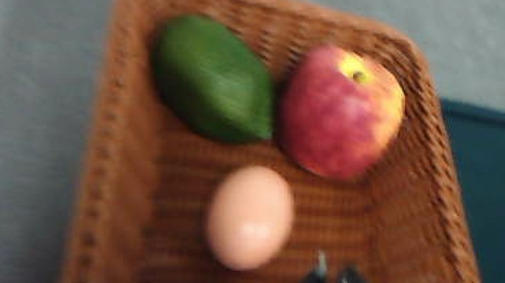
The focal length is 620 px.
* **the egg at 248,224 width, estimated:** 4.3 cm.
